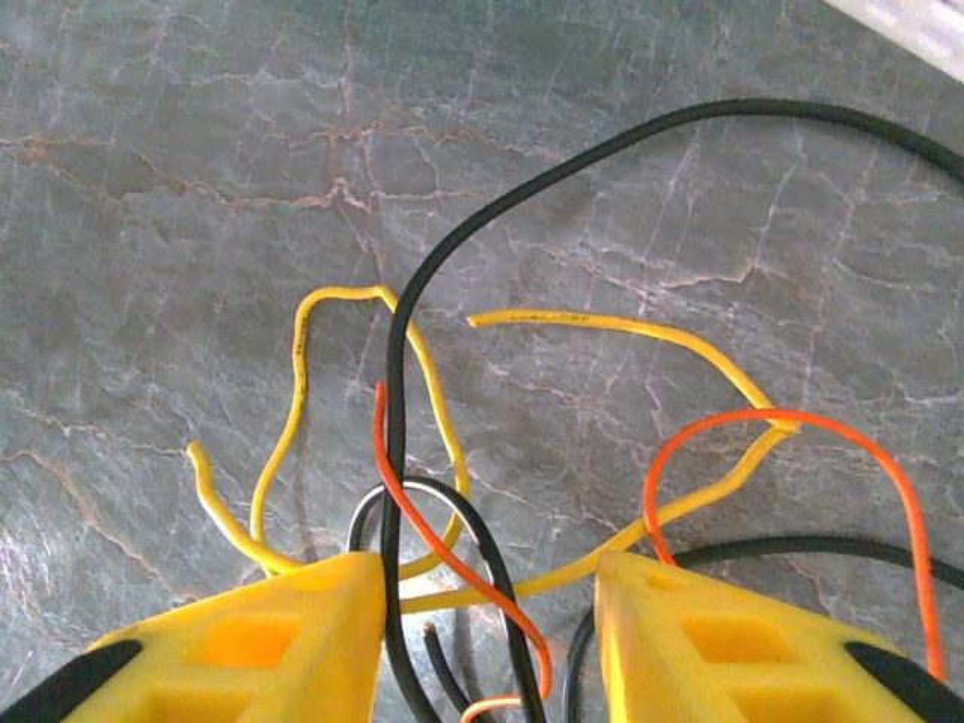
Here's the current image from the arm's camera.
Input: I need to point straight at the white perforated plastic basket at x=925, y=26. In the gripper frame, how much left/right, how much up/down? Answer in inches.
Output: right 2.8 in, up 3.1 in
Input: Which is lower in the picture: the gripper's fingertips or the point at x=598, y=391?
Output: the gripper's fingertips
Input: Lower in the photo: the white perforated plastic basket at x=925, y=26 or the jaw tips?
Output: the jaw tips
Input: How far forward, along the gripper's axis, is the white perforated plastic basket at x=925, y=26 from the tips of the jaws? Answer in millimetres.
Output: 42 mm
